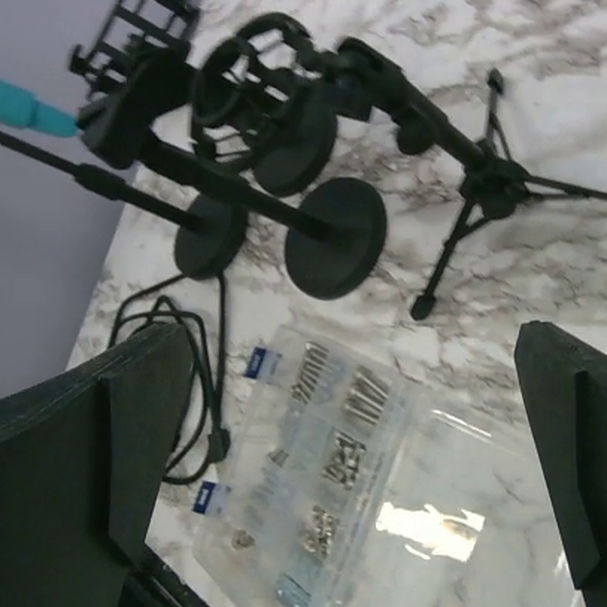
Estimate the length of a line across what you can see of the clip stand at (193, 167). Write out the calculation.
Actual size ≈ 22.8 cm
Edges: (103, 105), (360, 282)
Size in the image = √((360 − 103)² + (282 − 105)²) = 312 px
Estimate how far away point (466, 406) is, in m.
0.392
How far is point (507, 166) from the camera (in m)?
0.350
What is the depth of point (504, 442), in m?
0.369
